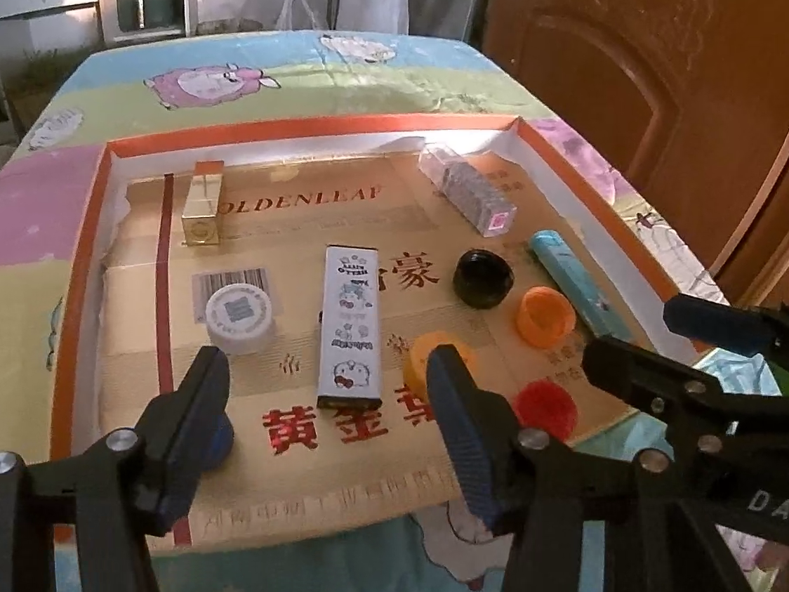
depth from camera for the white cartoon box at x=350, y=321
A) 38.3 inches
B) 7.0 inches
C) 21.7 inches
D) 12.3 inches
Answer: B
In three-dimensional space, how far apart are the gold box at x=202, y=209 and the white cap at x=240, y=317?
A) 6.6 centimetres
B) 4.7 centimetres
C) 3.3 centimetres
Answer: A
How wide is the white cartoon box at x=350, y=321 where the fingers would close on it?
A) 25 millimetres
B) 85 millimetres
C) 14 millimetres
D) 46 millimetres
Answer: A
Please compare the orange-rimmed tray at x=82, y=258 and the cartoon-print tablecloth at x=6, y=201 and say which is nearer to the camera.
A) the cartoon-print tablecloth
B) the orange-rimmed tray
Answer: B
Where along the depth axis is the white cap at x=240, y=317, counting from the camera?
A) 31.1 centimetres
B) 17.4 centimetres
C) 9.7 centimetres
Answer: B
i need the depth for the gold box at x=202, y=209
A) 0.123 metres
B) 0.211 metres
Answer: B
